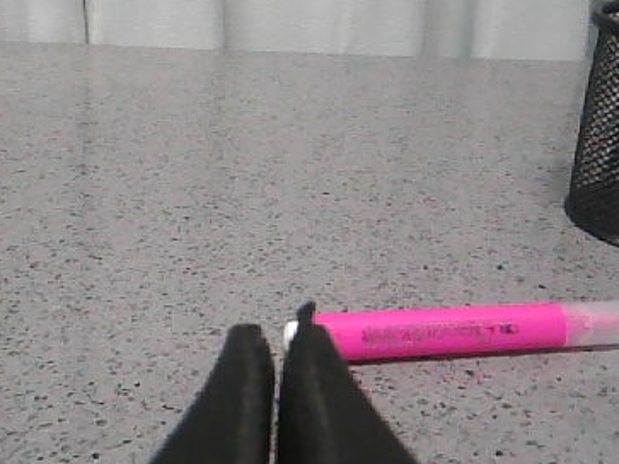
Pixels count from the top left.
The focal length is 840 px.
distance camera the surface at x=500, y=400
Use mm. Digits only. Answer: 281
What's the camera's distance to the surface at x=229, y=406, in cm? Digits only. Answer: 9.0
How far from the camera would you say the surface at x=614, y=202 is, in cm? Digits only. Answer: 38.1
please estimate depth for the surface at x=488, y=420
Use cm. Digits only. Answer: 27.2
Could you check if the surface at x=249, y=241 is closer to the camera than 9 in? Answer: No.
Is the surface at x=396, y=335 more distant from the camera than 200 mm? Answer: Yes.
